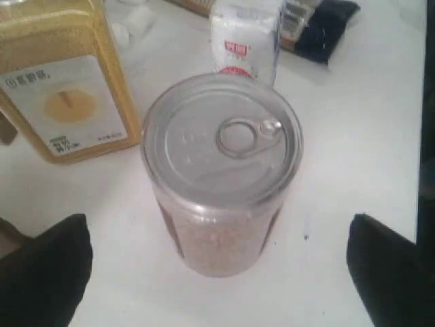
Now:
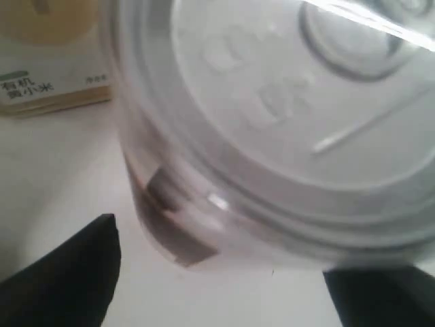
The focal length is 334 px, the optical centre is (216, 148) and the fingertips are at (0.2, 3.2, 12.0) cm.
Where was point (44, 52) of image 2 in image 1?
[73, 125]
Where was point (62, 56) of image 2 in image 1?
[83, 127]
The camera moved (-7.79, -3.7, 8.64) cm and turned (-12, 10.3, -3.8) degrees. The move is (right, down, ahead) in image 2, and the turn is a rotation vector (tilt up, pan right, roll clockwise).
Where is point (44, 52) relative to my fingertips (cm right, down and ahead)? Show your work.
Same point in image 1: (73, 125)
Lens distortion: small
Corrected for the turn = (73, 125) rotated by (12, -10.3, 3.8) degrees = (-9, 33)
Shift in x = -9 - 44 = -53 px
Pixels from centre = -9 - 216 = -225 px
Depth = (focal length * move right - pixels from centre * move ahead) / shift = (334 * (-7.79) - (-225) * 8.64) / (-53) = (-2601.86 - (-1944)) / (-53) = -657.86 / (-53) = 12.4 cm
Right of the camera = (x - centre x) * depth / focal length = (44 - 216) * 12.4 / 334 = -6.4 cm
Down from the camera = (y - centre y) * depth / focal length = (52 - 148) * 12.4 / 334 = -3.6 cm
From the fingertips = (right, down, depth) - fingertips = (-6.4, -3.6, 12.4) - (0.2, 3.2, 12.0) = (-6.6, -6.8, 0.4) cm
Would the fingertips close on that exact spot? no
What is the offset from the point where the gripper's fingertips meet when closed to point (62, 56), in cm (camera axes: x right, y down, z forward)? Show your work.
Same point in image 1: (83, 127)
Lens distortion: small
Corrected for the turn = (83, 127) rotated by (12, -10.3, 3.8) degrees = (4, 36)
Shift in x = 4 - 62 = -58 px
Pixels from centre = 4 - 216 = -212 px
Depth = (focal length * move right - pixels from centre * move ahead) / shift = (334 * (-7.79) - (-212) * 8.64) / (-58) = (-2601.86 - (-1831.68)) / (-58) = -770.18 / (-58) = 13.3 cm
Right of the camera = (x - centre x) * depth / focal length = (62 - 216) * 13.3 / 334 = -6.1 cm
Down from the camera = (y - centre y) * depth / focal length = (56 - 148) * 13.3 / 334 = -3.7 cm
From the fingertips = (right, down, depth) - fingertips = (-6.1, -3.7, 13.3) - (0.2, 3.2, 12.0) = (-6.3, -6.9, 1.3) cm
Would the fingertips close on that exact spot? no
